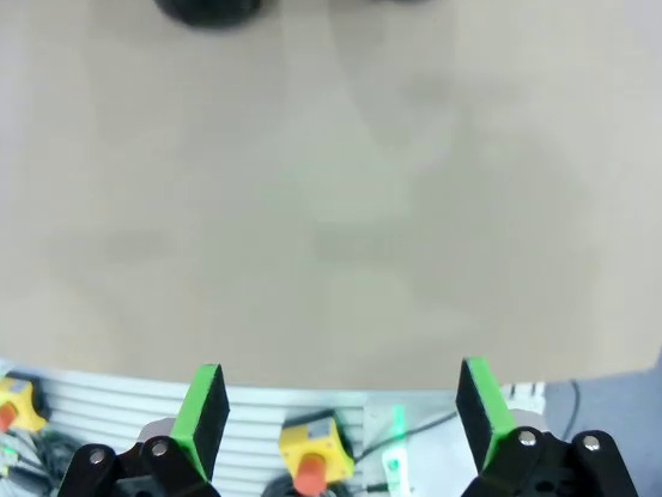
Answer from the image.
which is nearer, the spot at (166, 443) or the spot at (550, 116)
spot at (166, 443)
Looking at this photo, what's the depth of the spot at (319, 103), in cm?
30.1
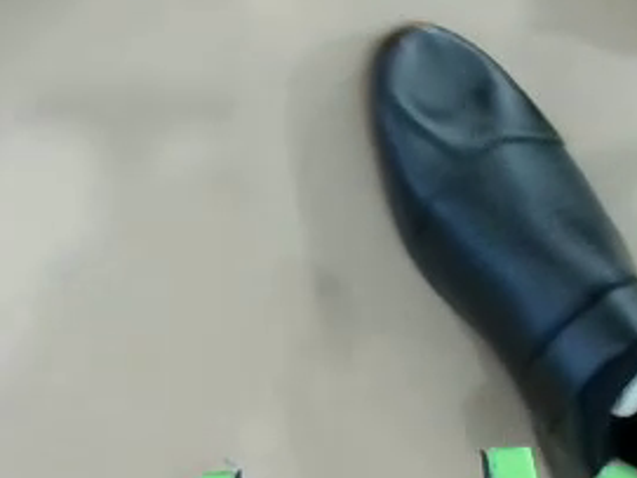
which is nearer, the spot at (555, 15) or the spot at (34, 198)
spot at (34, 198)
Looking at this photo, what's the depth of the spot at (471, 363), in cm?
40.0
